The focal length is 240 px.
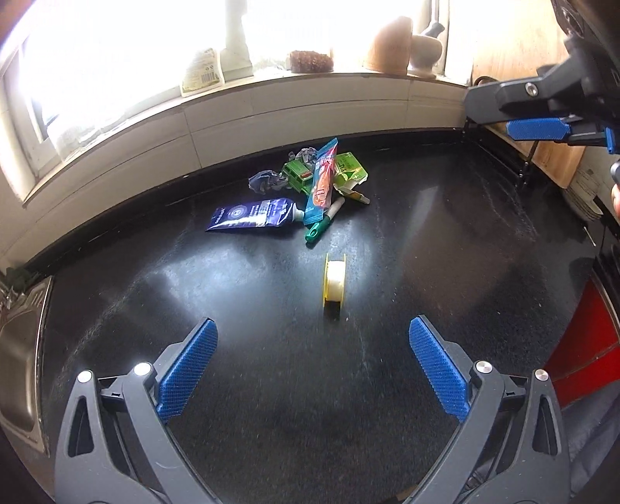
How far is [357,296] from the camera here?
266 mm

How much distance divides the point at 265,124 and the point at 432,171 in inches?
13.53

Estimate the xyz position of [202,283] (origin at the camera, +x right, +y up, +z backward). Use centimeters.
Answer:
(-13.9, -3.8, -28.2)

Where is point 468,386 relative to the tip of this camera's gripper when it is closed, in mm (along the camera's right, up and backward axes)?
(54, -11, 72)

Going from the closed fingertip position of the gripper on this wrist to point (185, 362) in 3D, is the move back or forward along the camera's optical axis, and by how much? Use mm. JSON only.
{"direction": "back", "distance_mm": 53}

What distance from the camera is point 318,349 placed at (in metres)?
0.23

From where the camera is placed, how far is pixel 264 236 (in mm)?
328

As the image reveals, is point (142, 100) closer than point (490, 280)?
No

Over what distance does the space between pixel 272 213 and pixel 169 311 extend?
192mm

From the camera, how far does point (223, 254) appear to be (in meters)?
0.31

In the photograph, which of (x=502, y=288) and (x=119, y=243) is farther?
(x=119, y=243)

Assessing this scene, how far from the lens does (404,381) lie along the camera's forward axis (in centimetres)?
20.1

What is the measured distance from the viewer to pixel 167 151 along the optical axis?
13.02 inches

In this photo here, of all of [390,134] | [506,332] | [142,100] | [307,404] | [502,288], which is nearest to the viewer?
[307,404]

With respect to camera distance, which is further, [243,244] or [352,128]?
[352,128]

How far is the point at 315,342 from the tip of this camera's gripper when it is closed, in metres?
0.12

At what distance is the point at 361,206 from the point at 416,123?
313 millimetres

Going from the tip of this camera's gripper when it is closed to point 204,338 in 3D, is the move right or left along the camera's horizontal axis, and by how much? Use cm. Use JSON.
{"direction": "left", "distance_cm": 4.9}

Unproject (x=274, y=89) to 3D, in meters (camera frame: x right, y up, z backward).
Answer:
(-0.059, 0.274, -0.327)

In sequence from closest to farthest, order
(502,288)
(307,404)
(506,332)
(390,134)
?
(307,404), (506,332), (502,288), (390,134)

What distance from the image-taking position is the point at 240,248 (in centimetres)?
31.6

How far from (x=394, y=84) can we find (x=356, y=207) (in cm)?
29.3

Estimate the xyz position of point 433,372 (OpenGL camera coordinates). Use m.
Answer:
(0.052, -0.050, -0.081)

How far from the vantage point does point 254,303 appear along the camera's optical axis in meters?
0.26

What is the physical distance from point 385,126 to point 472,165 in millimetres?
241

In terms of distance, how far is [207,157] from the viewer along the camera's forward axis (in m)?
0.38

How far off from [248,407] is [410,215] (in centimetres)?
33.8
